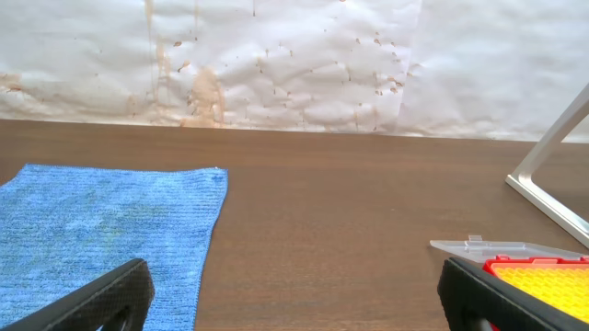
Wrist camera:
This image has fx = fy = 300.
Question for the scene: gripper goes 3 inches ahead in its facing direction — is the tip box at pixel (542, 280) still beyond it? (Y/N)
Y
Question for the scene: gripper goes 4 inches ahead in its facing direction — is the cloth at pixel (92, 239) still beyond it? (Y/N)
Y
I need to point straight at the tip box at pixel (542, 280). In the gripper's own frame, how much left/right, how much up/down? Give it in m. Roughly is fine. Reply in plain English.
The sideways and vertical offset from the gripper's axis to the tip box at pixel (542, 280) is 0.22 meters to the right and 0.13 meters down.
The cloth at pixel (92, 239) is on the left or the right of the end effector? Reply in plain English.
From the hand's current position, the cloth at pixel (92, 239) is to the left.
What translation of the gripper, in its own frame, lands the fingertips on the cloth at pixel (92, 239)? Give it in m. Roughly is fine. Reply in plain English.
Using the gripper's own axes, the move from the fingertips to the cloth at pixel (92, 239) is 0.23 meters to the left, 0.14 meters down and 0.17 meters forward.
